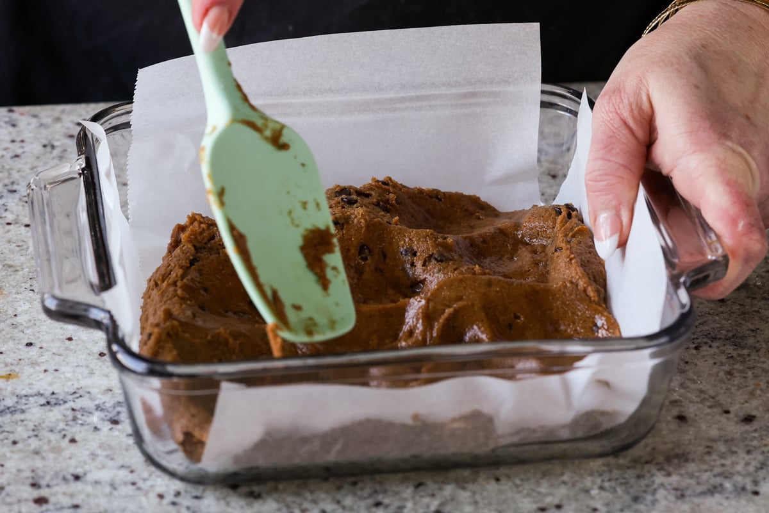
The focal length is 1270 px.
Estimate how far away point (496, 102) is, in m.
0.634
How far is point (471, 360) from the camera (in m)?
0.446
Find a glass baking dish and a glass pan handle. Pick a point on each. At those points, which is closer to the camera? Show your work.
Glass baking dish: pixel (373, 374), depth ≈ 44.3 cm
Glass pan handle: pixel (65, 247), depth ≈ 50.2 cm
Depths: 44.3 < 50.2
Answer: glass baking dish
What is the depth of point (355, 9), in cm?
72.4
